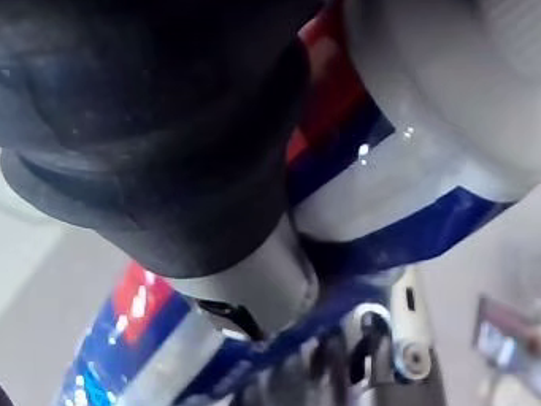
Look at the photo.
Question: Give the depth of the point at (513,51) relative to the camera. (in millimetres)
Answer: about 67 millimetres

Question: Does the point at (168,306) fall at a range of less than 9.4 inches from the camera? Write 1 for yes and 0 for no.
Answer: 1

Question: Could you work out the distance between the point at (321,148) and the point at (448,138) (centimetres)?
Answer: about 2.4 centimetres

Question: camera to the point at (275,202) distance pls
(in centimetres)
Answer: about 8.4 centimetres

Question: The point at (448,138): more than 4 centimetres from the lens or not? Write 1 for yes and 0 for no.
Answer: 1

